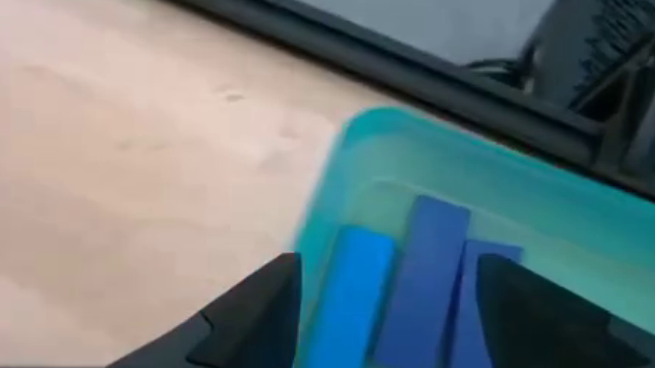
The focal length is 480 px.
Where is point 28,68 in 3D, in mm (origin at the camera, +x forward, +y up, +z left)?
(251, 59, 154)

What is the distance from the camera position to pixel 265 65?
0.802 ft

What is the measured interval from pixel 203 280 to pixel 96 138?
0.090m

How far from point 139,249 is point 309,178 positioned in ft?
0.283

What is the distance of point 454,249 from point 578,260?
0.196 feet

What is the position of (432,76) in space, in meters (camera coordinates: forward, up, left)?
(0.224, 0.051, -0.049)

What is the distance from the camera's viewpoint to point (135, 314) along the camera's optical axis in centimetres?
22.0

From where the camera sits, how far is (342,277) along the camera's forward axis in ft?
0.669

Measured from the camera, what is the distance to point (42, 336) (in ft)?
0.721

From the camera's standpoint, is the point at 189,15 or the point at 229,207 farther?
the point at 189,15

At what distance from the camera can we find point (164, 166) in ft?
0.772

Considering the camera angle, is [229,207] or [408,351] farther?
[229,207]

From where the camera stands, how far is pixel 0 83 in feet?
0.820

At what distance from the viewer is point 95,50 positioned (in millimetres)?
252

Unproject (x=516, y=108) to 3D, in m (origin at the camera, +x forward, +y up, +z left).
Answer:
(0.218, 0.035, -0.087)

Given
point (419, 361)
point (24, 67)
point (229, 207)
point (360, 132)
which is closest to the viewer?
point (360, 132)

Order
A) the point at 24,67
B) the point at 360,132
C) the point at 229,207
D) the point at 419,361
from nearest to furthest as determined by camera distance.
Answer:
the point at 360,132 < the point at 419,361 < the point at 229,207 < the point at 24,67

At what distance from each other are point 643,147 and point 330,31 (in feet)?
0.484

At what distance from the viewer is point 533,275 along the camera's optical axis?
89 millimetres

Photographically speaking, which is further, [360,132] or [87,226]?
[87,226]

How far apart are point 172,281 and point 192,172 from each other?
52 mm

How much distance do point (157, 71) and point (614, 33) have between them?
51.3cm

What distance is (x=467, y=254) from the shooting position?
21.0 cm
